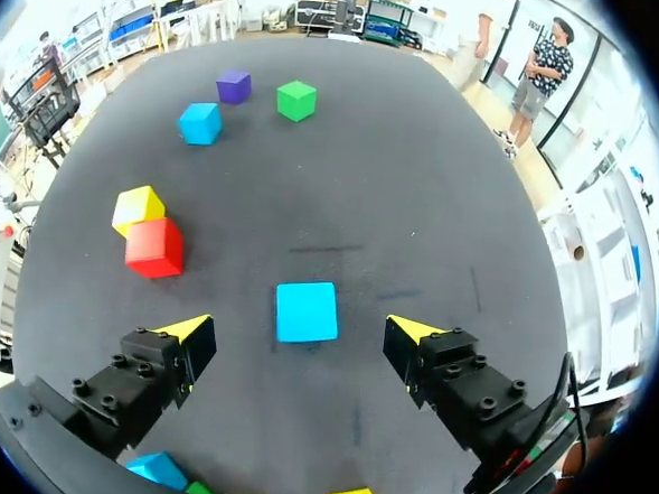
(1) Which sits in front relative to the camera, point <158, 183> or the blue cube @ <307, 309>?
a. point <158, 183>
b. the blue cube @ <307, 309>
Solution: b
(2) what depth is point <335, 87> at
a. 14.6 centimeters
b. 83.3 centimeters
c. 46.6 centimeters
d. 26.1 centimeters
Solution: d
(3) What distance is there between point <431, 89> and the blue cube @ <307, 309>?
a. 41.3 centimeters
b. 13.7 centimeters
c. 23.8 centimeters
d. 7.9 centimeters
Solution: a
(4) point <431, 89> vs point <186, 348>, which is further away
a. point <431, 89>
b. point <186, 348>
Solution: a
